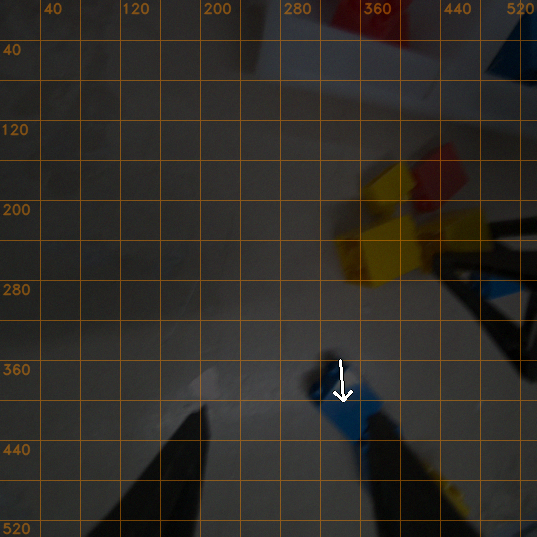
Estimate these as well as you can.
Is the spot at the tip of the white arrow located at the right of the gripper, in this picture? yep
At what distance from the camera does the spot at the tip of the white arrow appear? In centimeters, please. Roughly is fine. ~19 centimeters
